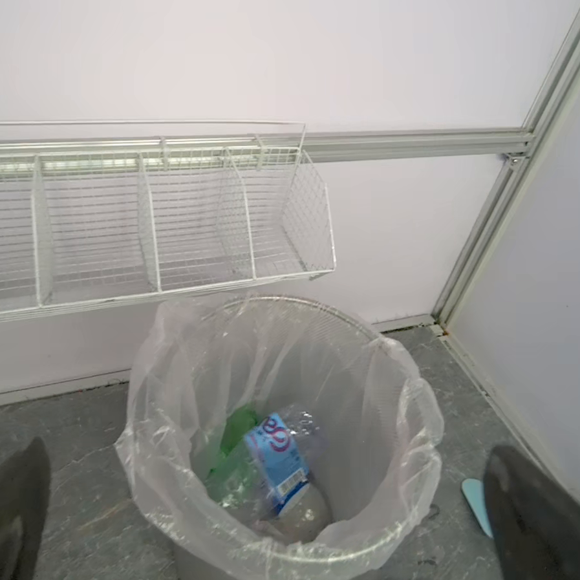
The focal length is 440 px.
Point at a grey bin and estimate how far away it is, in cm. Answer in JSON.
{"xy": [231, 558], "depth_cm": 31.4}
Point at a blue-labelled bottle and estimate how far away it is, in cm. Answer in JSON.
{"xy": [275, 461], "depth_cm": 52.9}
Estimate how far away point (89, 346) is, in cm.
71.0
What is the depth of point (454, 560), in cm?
58.6
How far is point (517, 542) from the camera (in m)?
0.082
